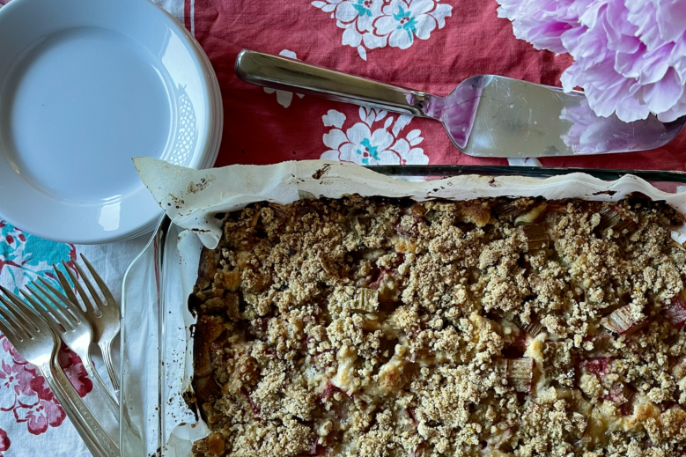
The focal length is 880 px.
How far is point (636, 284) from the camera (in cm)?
49.6
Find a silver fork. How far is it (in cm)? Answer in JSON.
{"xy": [61, 386], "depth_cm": 53.5}
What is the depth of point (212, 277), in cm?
49.9
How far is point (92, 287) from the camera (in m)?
0.542
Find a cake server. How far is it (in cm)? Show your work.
Pixel: (476, 111)
Opposite edges: (235, 68), (674, 136)
Apparent size = √((674 - 235)² + (136 - 68)²) = 444 px
Real size ≈ 27.0 cm
Depth = focal length × real size / apparent size = 880 × 27.0 / 444 = 53.5 cm
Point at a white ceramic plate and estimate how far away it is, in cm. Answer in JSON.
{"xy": [82, 108], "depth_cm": 54.2}
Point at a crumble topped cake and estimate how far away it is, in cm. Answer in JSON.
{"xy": [454, 369], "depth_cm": 49.4}
